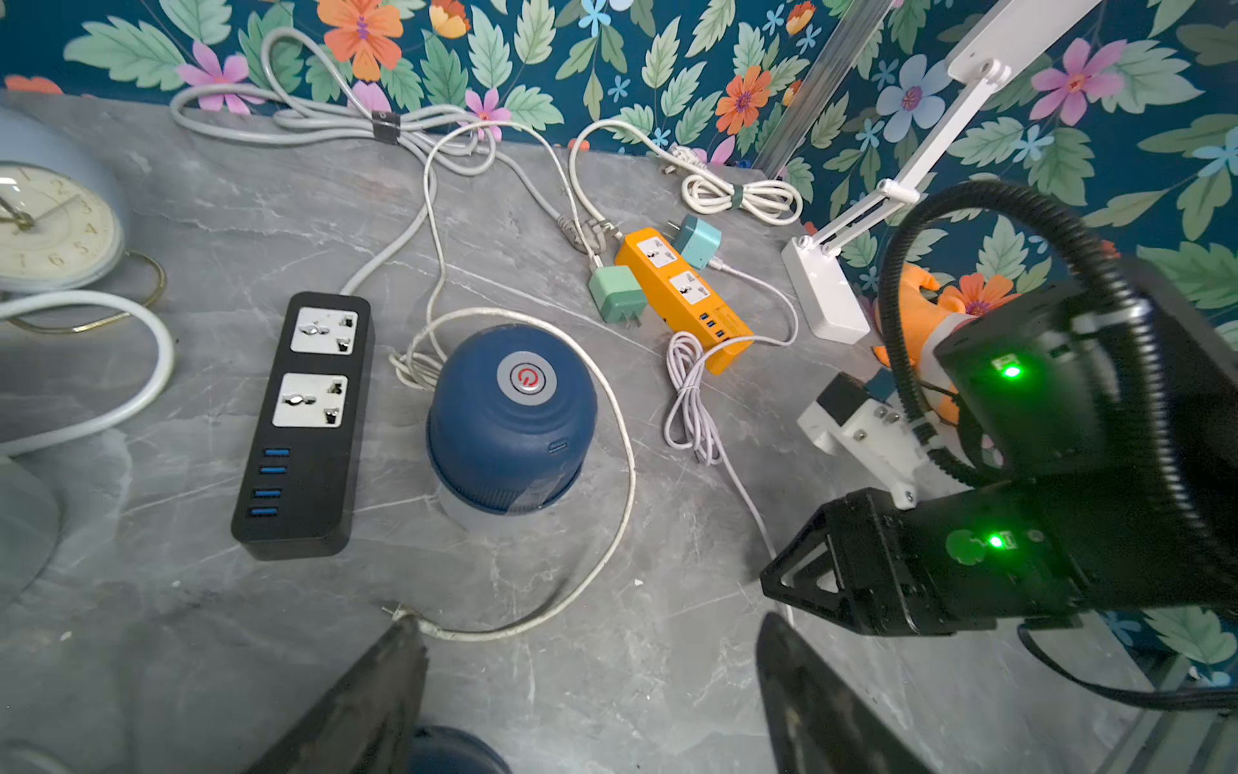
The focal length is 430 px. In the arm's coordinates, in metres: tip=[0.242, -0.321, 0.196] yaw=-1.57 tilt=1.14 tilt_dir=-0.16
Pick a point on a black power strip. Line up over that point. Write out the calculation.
Black power strip: pixel (302, 421)
Going straight down, the gripper lands at: (488, 696)
Gap right in the image ≈ -0.126 m
Gap up in the image ≈ 0.119 m
Image right, in the arm's axes = (cos(yaw), sin(yaw)) = (cos(-1.57), sin(-1.57)) = (0.001, -1.000)
Image up, in the arm's axes = (-sin(yaw), cos(yaw)) = (1.000, 0.001)
Move = gap right × image right + gap up × image up = -0.126 × (0.001, -1.000) + 0.119 × (1.000, 0.001) = (0.119, 0.126) m
Target = tip + move = (0.242, -0.321) + (0.119, 0.126) = (0.361, -0.195) m
Length of the move = √(0.119² + 0.126²) = 0.173 m
Lined up before moving (within 0.02 m)? 0.173 ≥ 0.02, so no
